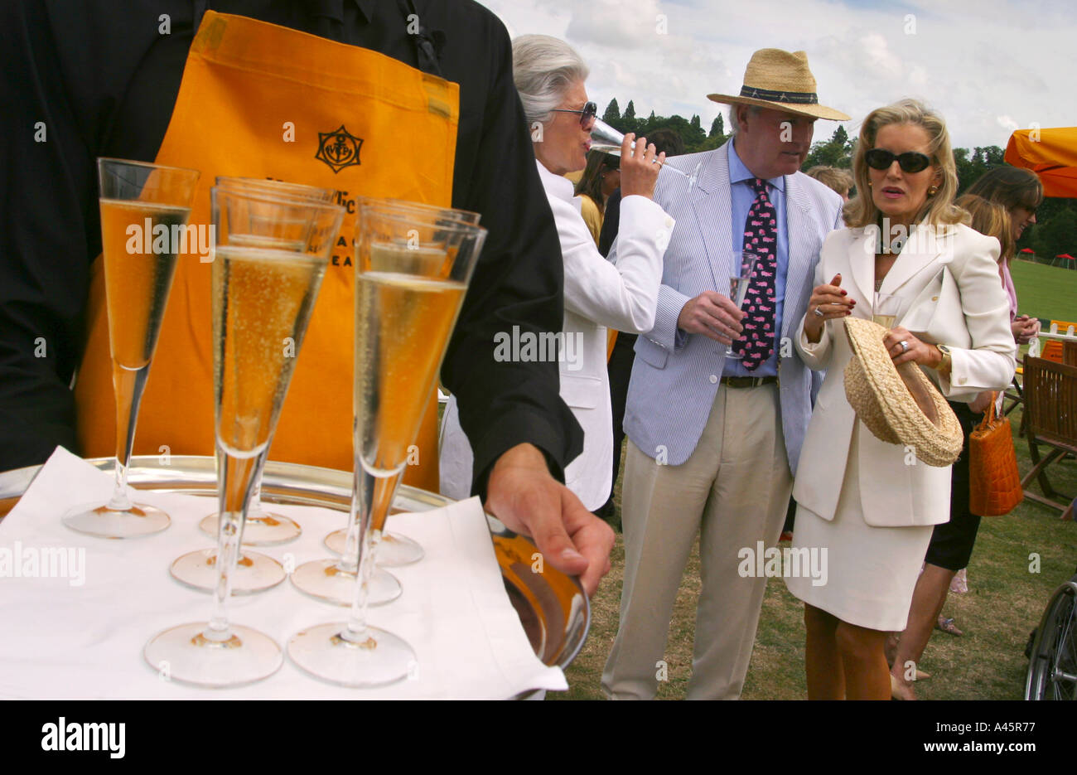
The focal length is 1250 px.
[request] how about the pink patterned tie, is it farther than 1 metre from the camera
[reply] yes
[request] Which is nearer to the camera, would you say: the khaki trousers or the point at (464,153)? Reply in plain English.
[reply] Should be the point at (464,153).
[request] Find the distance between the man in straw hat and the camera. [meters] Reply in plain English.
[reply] Roughly 2.80 metres from the viewpoint.
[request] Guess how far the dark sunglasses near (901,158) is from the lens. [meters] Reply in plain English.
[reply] The camera is 2.68 metres from the dark sunglasses near (901,158).
